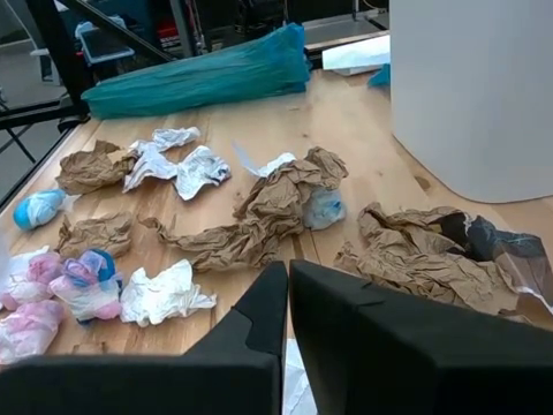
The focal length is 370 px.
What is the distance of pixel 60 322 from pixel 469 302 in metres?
0.30

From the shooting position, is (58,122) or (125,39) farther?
(58,122)

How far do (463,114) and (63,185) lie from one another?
439 mm

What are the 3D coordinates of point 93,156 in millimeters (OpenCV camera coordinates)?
(-234, -66, 461)

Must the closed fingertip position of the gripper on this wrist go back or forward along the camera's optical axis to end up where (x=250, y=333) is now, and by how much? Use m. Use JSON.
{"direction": "back", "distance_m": 0.045}

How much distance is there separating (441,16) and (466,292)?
0.717 feet

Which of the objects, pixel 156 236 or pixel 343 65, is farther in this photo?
pixel 343 65

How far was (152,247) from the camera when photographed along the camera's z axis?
35.4 centimetres

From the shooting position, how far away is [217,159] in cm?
44.8

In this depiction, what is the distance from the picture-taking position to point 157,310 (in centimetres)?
27.0

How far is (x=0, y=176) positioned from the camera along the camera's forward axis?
2.55 m

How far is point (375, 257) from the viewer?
0.27 metres

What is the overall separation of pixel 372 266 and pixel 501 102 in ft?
0.52

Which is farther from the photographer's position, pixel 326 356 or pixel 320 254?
pixel 320 254

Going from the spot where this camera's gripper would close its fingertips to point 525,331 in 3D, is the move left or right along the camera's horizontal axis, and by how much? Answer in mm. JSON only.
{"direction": "right", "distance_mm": 30}

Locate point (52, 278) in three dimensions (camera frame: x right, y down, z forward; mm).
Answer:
(-190, 60, 301)

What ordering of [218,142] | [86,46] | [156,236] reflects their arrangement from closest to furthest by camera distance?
[156,236] → [218,142] → [86,46]

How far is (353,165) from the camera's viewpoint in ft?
1.40

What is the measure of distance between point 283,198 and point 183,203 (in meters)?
0.14

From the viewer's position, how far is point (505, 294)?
0.23 m

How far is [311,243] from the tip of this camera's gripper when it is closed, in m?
0.22

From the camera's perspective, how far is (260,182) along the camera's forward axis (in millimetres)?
356

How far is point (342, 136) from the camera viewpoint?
19.09 inches

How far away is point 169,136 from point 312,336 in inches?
19.97

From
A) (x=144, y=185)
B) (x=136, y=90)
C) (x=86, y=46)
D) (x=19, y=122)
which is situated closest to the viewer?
(x=144, y=185)

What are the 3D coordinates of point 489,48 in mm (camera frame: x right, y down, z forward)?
(148, -111, 271)

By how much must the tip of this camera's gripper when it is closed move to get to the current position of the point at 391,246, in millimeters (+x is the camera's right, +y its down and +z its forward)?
(83, 10, 178)
